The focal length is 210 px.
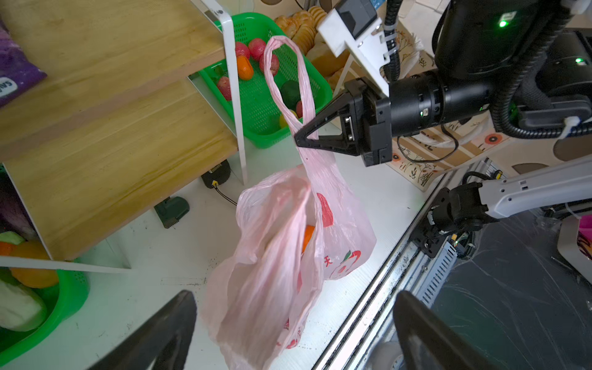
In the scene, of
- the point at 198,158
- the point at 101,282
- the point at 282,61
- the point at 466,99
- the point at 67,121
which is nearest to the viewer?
the point at 67,121

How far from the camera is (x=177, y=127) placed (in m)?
0.362

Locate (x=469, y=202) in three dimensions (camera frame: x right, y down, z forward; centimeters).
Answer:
(35.5, 3.3, 42.0)

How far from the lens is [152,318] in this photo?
74 millimetres

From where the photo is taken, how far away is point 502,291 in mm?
508

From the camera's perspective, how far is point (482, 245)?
1.787 feet

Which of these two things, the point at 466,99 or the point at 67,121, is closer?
the point at 67,121

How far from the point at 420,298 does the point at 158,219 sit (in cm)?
61.6

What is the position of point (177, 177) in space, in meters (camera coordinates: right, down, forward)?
(-0.189, -0.012, 0.331)

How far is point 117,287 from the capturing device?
0.402 metres

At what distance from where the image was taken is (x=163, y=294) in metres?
0.408

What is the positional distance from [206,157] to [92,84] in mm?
181

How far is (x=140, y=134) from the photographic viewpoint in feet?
1.139

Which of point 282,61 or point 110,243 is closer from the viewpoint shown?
point 110,243

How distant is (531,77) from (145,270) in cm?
61.0

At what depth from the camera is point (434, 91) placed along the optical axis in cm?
20.4

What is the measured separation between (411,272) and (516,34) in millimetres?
472
